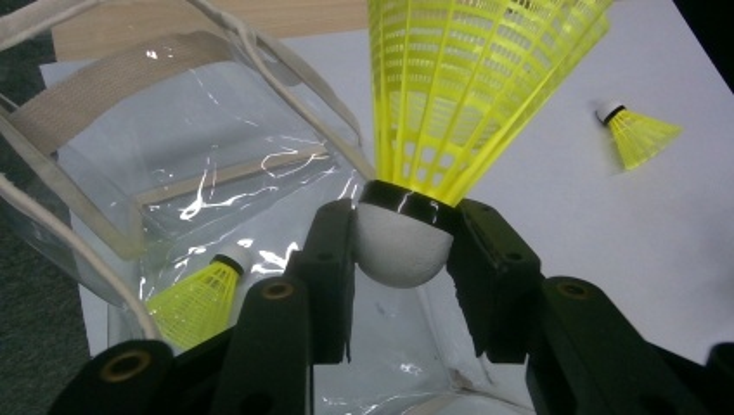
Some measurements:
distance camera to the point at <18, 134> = 181mm
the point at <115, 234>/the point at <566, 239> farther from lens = the point at <566, 239>
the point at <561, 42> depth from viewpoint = 80mm
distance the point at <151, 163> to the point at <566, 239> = 400mm
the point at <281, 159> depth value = 342mm
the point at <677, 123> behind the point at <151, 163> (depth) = 178mm
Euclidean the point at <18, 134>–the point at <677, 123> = 651mm
